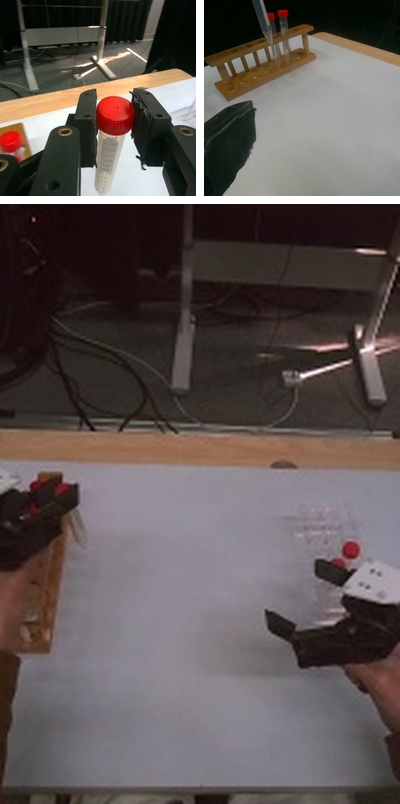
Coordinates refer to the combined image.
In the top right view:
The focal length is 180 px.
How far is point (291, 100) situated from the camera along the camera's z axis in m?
0.346

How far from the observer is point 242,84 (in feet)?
1.279

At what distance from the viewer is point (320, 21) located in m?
1.547

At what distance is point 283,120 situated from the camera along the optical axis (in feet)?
1.009

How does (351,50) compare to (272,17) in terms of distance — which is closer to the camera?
(272,17)

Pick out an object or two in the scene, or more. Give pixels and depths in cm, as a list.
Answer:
- wooden rack [259,69]: 42.8 cm

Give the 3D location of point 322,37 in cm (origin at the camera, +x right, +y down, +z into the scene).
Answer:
(7.7, -21.9, 64.2)

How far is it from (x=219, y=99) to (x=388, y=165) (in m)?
0.333

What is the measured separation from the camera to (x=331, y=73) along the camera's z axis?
40.8 cm

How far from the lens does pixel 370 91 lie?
1.099 ft

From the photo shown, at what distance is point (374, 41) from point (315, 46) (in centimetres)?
119.4

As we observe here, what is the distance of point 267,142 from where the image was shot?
0.275 metres

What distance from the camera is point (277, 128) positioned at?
0.295 metres

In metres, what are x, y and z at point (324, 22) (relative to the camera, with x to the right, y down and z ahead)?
(0.205, -0.680, 1.578)

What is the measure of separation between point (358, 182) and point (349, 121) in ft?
0.333

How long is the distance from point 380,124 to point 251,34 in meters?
1.082

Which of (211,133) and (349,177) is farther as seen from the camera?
(349,177)
